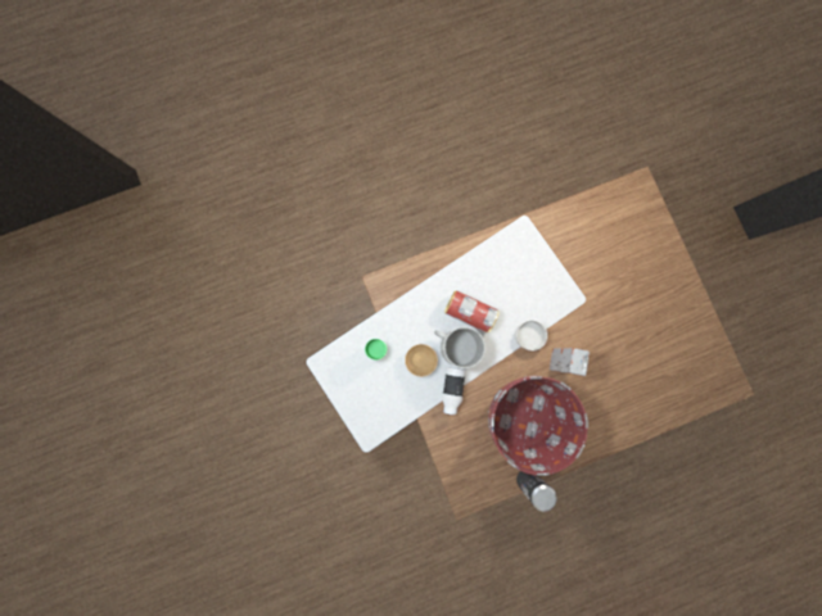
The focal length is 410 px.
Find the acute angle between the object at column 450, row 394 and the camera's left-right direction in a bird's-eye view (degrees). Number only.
81
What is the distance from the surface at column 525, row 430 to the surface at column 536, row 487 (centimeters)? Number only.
15
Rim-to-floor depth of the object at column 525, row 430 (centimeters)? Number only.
14
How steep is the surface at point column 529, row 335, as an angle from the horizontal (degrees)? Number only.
0
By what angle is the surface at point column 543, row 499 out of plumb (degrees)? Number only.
90
